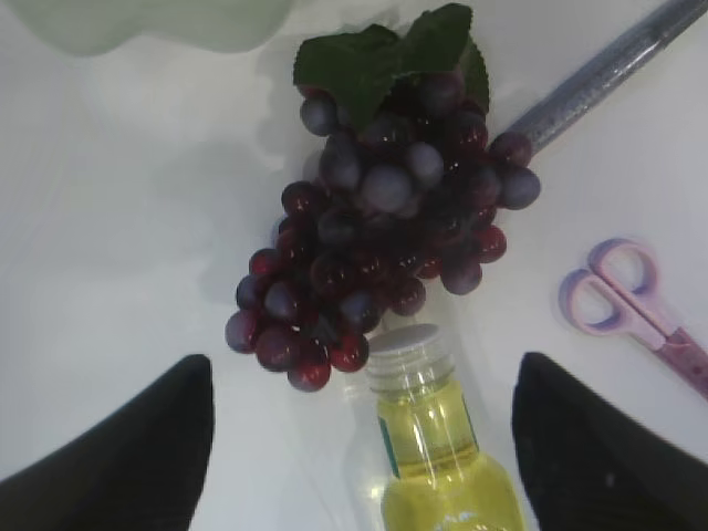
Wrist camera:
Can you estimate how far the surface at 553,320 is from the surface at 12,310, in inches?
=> About 10.5 inches, straight-line.
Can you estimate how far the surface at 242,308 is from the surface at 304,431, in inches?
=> About 3.3 inches, straight-line.
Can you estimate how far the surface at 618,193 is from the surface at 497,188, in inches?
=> About 3.6 inches, straight-line.
